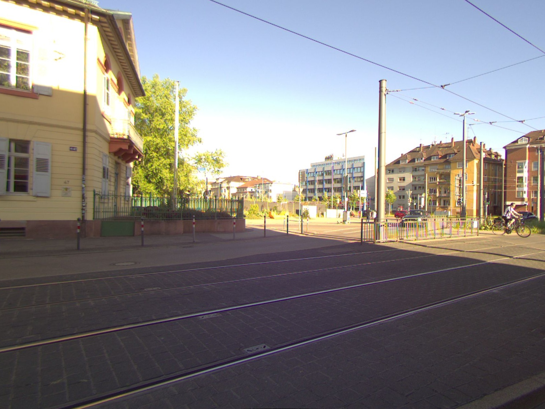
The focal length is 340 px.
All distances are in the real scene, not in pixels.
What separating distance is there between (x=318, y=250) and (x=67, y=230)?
10.3 m

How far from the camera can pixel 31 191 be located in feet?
43.2

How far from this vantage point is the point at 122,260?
342 inches

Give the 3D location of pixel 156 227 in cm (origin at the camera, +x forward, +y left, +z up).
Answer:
(1555, 529, -104)

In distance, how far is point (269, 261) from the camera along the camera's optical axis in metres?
8.25

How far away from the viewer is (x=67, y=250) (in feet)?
34.6

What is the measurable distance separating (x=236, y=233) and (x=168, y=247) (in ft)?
17.1

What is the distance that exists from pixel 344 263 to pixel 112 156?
14539mm

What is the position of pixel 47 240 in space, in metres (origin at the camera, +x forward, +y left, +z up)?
(12.25, 8.05, -1.24)

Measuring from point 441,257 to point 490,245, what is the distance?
450 centimetres

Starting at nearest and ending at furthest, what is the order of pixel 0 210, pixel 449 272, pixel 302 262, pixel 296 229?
1. pixel 449 272
2. pixel 302 262
3. pixel 0 210
4. pixel 296 229

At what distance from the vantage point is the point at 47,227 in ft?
44.0

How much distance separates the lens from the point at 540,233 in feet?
61.2

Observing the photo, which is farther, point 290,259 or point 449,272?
point 290,259

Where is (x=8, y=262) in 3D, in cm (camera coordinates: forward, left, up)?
(833, 639, -135)

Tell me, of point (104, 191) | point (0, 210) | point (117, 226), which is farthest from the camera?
point (104, 191)

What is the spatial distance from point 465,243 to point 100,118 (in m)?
16.5

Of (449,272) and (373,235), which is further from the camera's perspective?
(373,235)

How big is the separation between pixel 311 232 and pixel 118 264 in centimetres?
1101

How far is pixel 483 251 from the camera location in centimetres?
1039

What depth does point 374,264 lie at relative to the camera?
7.88m

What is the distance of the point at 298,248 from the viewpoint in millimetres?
10341
